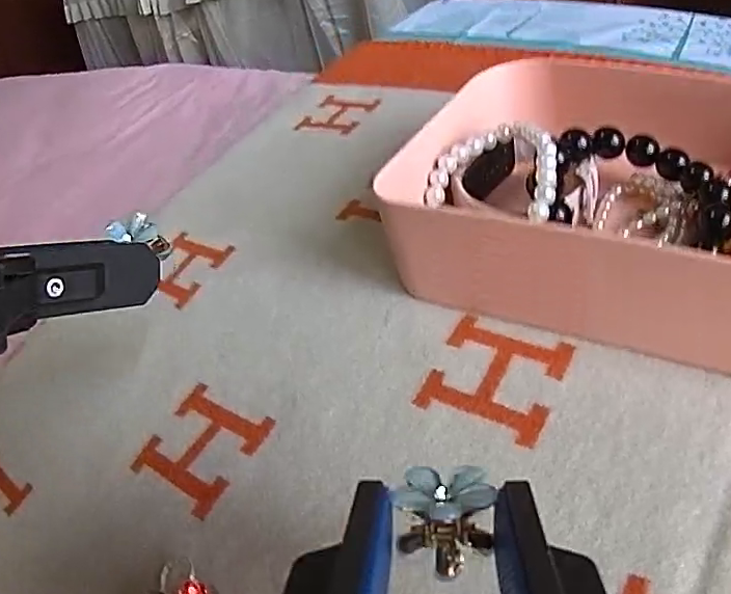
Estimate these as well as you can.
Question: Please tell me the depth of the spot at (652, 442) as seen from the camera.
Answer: 17.4 centimetres.

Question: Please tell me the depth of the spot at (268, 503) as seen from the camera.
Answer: 19.7 centimetres.

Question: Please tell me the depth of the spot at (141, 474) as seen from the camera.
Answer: 22.0 centimetres.

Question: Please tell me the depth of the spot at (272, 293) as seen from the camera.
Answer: 27.5 centimetres.

